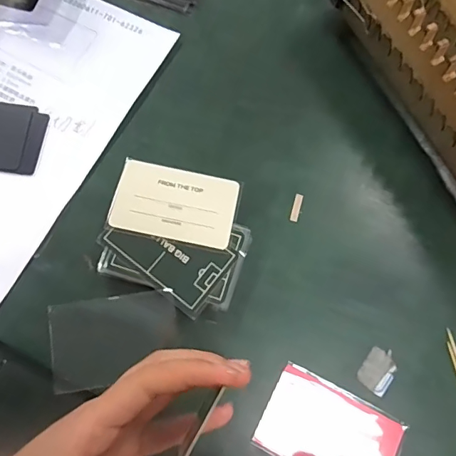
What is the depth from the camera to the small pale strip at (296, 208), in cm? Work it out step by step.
Edge pixels: (300, 194), (292, 222)
Real size across the line of sight ~ 2.2 cm
Size in pixels = sqrt((300 - 292)**2 + (222 - 194)**2) = 29 px
Focal length ~ 460 px
Distance = focal length * real size / size in pixels = 460 * 2.2 / 29 = 34.9 cm
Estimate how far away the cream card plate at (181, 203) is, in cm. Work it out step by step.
Edge pixels: (115, 191), (234, 216)
Real size across the line of sight ~ 8.7 cm
Size in pixels = sqrt((234 - 115)**2 + (216 - 191)**2) = 122 px
Distance = focal length * real size / size in pixels = 460 * 8.7 / 122 = 32.8 cm
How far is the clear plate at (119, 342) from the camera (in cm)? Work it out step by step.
Edge pixels: (49, 334), (176, 334)
Real size across the line of sight ~ 8.5 cm
Size in pixels = 176 - 49 = 127 px
Distance = focal length * real size / size in pixels = 460 * 8.5 / 127 = 30.8 cm
